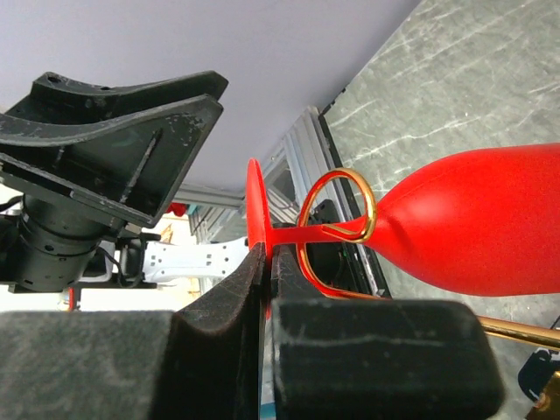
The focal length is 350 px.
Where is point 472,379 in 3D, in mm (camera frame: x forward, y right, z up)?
(30, 16, -15)

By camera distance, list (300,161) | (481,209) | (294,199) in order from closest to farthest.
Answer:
(481,209), (300,161), (294,199)

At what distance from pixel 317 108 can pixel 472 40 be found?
0.980 feet

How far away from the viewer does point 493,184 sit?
6.11 inches

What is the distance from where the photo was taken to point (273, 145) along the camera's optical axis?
2.384 ft

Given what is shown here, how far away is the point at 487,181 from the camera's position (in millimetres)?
156

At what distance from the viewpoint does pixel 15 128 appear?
175 millimetres

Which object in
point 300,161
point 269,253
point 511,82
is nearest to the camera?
point 269,253

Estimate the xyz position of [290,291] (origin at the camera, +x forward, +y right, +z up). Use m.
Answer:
(0.090, 0.001, -0.022)

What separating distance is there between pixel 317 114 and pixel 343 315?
64.4cm

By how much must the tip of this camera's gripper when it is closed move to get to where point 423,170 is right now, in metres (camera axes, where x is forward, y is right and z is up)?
(0.026, 0.073, 0.036)

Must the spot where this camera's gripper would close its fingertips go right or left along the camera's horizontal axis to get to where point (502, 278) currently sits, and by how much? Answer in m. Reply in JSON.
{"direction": "right", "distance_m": 0.103}

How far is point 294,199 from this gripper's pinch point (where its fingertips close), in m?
0.548

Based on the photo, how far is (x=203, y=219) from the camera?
1.019 m

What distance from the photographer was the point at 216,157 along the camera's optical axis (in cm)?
71.5

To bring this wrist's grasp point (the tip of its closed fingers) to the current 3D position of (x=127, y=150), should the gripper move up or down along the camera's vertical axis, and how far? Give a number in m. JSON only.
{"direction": "up", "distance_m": 0.049}

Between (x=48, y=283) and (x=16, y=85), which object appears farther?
(x=16, y=85)

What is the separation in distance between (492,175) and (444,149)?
28.3 centimetres

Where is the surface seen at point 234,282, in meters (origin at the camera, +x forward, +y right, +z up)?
(0.098, -0.015, -0.021)

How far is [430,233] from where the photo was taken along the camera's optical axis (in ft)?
0.518

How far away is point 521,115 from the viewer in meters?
0.351

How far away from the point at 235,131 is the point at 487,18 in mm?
434

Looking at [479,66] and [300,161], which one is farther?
[300,161]

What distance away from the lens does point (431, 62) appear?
1.465 ft

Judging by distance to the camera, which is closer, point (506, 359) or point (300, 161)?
point (506, 359)

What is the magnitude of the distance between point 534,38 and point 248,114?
1.415 ft

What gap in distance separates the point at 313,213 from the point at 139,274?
0.284 m
